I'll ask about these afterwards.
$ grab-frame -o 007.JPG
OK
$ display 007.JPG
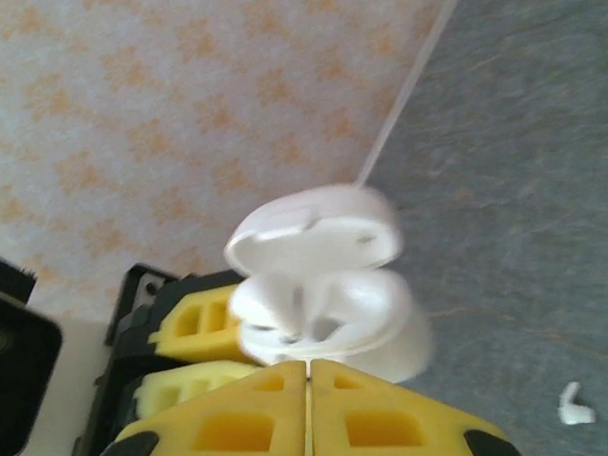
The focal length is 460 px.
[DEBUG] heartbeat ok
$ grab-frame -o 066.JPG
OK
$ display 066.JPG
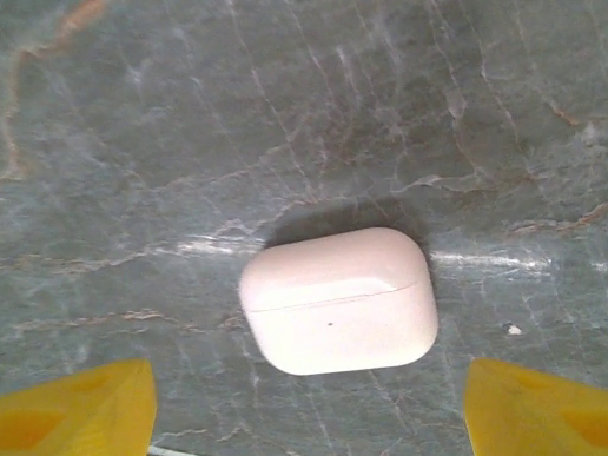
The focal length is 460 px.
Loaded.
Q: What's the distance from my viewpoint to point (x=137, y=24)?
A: 14.1 cm
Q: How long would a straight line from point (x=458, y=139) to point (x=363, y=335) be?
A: 6.3 cm
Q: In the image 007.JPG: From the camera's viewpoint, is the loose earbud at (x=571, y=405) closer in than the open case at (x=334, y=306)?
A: no
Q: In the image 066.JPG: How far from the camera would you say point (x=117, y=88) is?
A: 15.1 cm
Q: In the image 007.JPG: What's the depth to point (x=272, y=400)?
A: 7.4 cm
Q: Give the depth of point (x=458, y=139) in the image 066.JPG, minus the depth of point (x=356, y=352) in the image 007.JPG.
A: 2.7 cm
